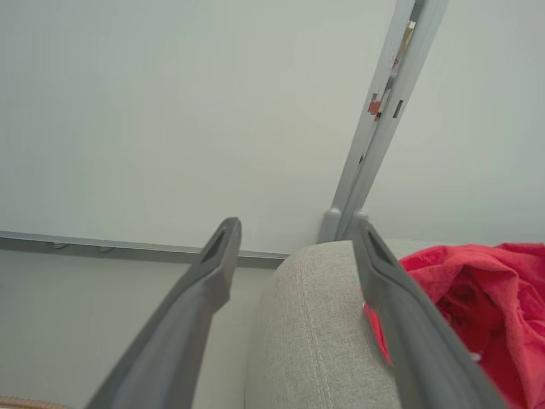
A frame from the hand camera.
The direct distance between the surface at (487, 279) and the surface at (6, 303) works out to 0.82 m.
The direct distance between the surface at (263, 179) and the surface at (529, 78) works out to 0.57 m.
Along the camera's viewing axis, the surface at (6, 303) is 0.58 m out.
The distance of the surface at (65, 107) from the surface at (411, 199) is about 0.74 m.
